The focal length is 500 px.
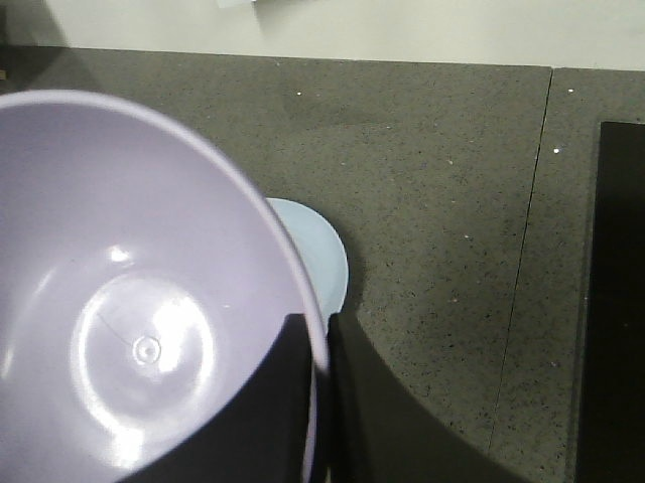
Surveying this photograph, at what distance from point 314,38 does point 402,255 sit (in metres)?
0.40

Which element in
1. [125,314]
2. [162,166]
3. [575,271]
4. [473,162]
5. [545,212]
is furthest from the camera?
[473,162]

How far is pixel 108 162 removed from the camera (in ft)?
0.47

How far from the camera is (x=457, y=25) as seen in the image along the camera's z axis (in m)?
0.66

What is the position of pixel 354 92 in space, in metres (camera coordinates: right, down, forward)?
(0.047, -0.189, 0.708)

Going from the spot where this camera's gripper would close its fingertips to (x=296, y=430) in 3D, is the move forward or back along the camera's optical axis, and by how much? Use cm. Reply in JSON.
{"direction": "back", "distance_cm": 4.9}

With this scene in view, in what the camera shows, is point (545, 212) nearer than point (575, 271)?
No

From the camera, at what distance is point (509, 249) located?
499 millimetres

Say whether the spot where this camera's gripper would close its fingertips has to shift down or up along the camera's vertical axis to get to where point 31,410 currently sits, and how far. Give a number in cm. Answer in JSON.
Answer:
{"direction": "down", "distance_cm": 2.9}

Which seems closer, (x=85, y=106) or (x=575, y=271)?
(x=85, y=106)

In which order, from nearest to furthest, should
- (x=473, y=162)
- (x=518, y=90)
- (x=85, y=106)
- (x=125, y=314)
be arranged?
(x=85, y=106) → (x=125, y=314) → (x=473, y=162) → (x=518, y=90)

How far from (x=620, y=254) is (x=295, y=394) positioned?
47.9 cm

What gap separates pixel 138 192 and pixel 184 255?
0.03m

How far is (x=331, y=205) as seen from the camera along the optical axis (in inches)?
22.86

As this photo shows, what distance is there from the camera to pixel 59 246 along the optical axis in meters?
0.16

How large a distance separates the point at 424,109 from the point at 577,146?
18.9 centimetres

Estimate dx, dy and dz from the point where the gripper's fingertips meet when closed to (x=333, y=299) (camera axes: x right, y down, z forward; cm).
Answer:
(1.1, 4.2, 35.9)

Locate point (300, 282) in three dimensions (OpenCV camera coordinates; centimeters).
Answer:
(-0.5, 1.3, 11.3)

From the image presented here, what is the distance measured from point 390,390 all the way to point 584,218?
49.2 cm

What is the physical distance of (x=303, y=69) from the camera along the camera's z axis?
2.514ft

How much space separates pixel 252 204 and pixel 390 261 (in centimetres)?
40.1

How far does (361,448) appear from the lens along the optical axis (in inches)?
2.63

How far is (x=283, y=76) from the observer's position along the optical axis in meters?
0.77

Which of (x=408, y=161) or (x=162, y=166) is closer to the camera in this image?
(x=162, y=166)

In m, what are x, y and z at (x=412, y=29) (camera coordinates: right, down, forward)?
(0.125, -0.268, 0.687)

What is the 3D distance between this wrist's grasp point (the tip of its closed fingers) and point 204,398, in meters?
0.06

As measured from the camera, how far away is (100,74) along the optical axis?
0.88 metres
